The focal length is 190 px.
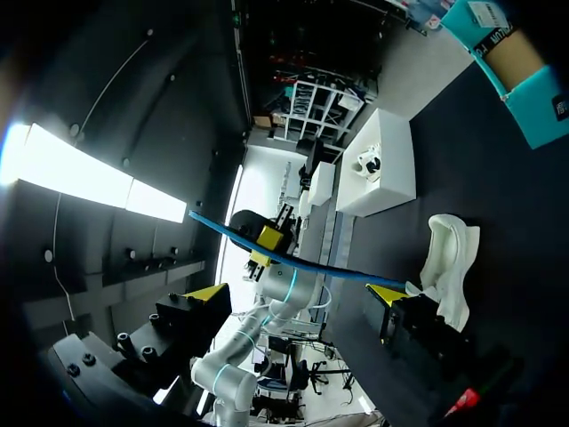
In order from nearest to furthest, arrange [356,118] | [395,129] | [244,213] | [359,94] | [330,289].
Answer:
1. [244,213]
2. [395,129]
3. [330,289]
4. [359,94]
5. [356,118]

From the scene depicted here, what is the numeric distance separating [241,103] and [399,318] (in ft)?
16.186

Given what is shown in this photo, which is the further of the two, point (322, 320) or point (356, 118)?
point (356, 118)

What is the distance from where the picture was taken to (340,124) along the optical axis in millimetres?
3961

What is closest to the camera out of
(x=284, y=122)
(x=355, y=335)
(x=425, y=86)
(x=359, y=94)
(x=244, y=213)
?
(x=244, y=213)

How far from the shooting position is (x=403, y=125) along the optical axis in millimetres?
520

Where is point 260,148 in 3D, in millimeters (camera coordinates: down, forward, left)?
(-2023, 5002, 1087)

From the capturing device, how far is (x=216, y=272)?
4434 millimetres

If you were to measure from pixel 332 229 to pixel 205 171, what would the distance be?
4244 millimetres

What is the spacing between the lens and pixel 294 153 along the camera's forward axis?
4997mm

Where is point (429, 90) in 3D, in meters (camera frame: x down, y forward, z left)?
(-1.302, 1.189, -1.334)

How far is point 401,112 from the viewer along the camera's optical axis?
178.2cm

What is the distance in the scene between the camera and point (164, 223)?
9.876ft

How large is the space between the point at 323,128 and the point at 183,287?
215.59 inches

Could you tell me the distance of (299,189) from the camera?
482.6 centimetres

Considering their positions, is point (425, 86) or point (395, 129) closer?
point (395, 129)

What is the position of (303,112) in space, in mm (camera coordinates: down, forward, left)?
(-2290, 3563, -119)

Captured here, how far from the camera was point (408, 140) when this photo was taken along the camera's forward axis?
511 millimetres

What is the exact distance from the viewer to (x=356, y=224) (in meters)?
0.919

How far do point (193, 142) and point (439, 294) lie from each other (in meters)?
4.417

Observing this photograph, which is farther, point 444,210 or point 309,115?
point 309,115

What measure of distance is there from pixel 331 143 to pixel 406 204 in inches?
184.71

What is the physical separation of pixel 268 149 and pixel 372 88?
3.316 metres
